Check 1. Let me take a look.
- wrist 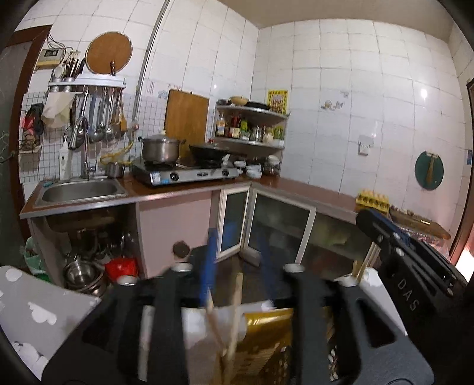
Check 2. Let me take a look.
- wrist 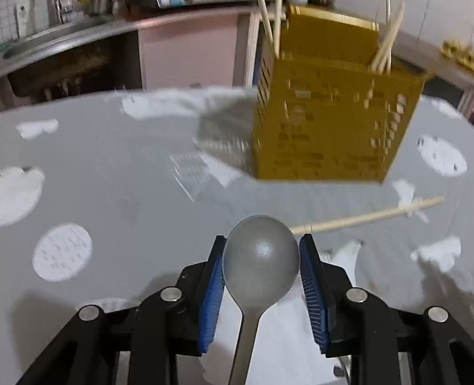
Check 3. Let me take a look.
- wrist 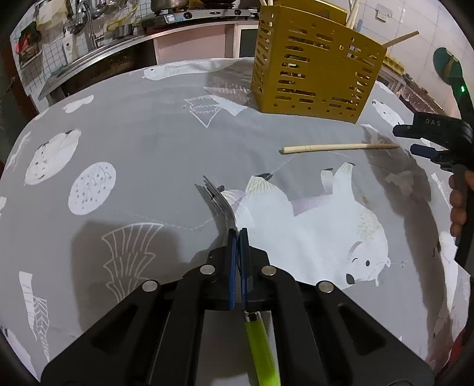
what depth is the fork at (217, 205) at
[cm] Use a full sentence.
Relative to the camera, the fork at (217, 205) sits at a depth of 13.8 cm.
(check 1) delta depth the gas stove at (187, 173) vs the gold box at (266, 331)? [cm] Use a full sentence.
Along the optical axis, the gas stove at (187, 173) is offset behind the gold box at (266, 331) by 94.8 cm.
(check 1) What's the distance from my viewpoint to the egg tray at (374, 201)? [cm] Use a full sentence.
Seen from the camera, the egg tray at (374, 201) lies at a depth of 110.1 cm.
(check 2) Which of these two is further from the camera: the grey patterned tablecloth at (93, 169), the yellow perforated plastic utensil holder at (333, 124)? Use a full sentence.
Of the grey patterned tablecloth at (93, 169) and the yellow perforated plastic utensil holder at (333, 124), the more distant from the viewpoint is the grey patterned tablecloth.
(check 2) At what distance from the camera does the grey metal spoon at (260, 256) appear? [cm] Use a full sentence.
The grey metal spoon at (260, 256) is at a depth of 11.3 cm.
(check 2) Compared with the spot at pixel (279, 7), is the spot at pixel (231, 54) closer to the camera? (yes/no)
no
